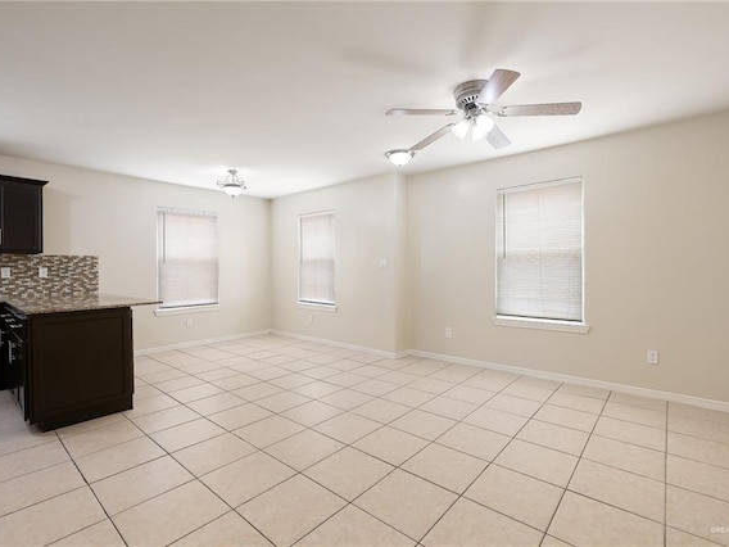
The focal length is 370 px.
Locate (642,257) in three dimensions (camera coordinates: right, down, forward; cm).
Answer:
(267, -15, 344)

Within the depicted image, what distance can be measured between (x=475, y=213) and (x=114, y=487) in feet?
13.9

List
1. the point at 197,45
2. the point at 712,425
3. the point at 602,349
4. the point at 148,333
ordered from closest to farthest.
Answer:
the point at 197,45
the point at 712,425
the point at 602,349
the point at 148,333

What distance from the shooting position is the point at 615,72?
95.2 inches

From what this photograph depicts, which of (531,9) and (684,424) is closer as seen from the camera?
(531,9)

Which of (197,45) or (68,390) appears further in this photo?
(68,390)

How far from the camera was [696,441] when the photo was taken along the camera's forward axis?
102 inches

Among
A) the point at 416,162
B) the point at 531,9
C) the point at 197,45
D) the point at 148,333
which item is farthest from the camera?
the point at 148,333

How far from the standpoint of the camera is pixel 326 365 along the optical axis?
480 centimetres

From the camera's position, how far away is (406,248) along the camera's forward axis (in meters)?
5.26

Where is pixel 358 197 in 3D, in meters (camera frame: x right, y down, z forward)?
(-0.08, -1.15, 5.54)

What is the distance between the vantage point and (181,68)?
8.00 feet

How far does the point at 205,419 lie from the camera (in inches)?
124

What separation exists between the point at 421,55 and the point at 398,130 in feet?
3.98

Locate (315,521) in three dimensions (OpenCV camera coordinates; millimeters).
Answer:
(-248, 1259, 1861)

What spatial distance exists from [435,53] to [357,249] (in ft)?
11.5

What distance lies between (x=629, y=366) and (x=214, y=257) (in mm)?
5947

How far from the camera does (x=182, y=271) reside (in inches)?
232

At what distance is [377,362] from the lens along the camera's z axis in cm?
489

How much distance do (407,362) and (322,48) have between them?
3773 millimetres

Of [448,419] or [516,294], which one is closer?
[448,419]

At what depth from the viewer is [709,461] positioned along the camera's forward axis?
7.63 ft

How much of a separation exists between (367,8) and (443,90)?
1002mm
